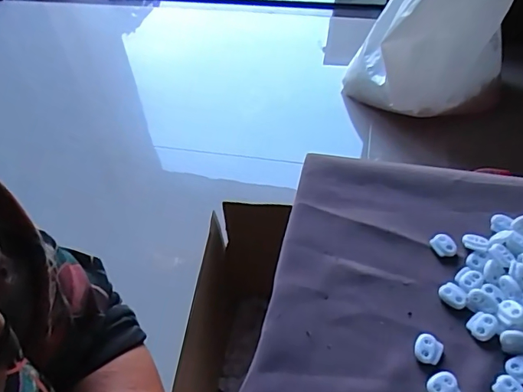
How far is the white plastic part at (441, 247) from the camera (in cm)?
40.9
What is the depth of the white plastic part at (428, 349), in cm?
35.3
